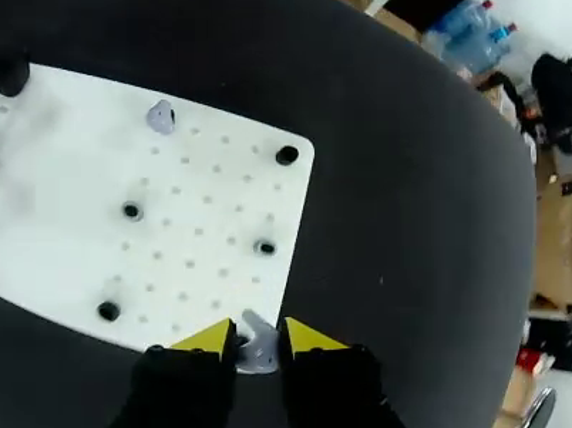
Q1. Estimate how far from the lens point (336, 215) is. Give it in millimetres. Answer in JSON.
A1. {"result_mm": 209}

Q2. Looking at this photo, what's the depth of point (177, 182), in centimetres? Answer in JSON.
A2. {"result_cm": 16.9}

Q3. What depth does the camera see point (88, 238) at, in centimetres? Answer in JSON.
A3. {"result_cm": 14.7}

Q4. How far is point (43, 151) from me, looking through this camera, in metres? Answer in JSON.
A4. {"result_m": 0.140}

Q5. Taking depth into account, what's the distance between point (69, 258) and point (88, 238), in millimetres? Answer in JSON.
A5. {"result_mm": 18}

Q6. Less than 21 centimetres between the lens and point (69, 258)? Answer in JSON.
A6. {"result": true}

